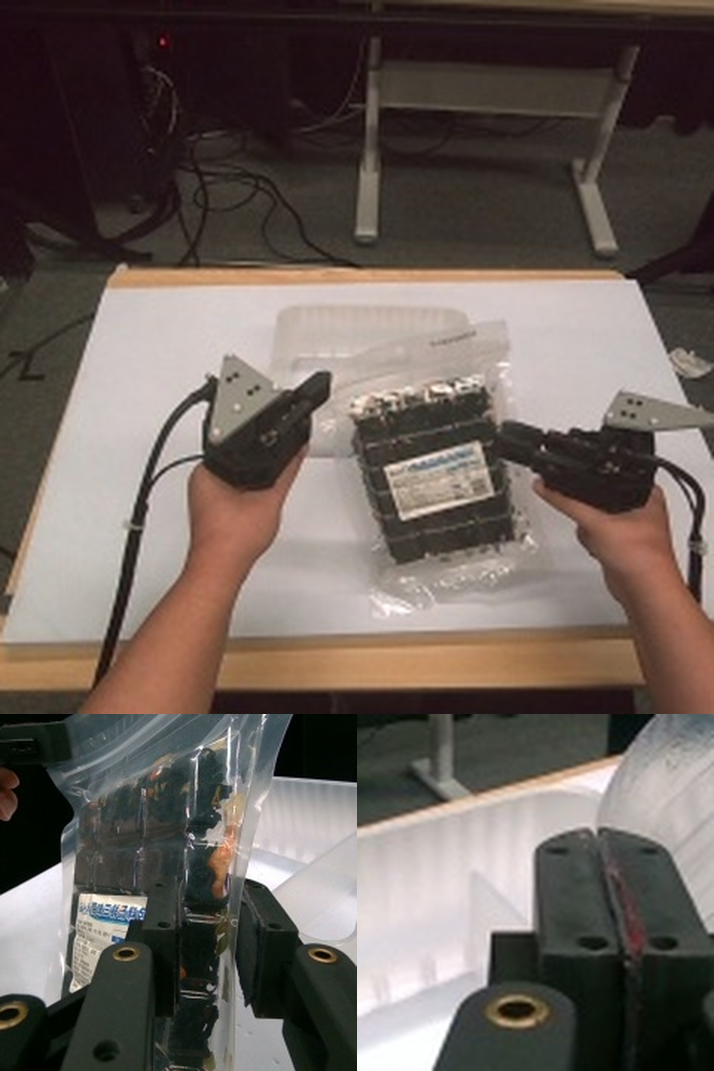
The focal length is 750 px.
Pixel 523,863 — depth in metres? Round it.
0.38 metres.

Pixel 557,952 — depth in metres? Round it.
0.08 metres.

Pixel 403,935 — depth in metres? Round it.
0.36 metres.

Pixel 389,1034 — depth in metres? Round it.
0.35 metres.

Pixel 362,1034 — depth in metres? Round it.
0.35 metres.

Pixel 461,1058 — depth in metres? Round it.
0.07 metres.

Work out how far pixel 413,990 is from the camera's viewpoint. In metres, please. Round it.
0.37 metres.

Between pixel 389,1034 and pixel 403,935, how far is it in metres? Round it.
0.05 metres.

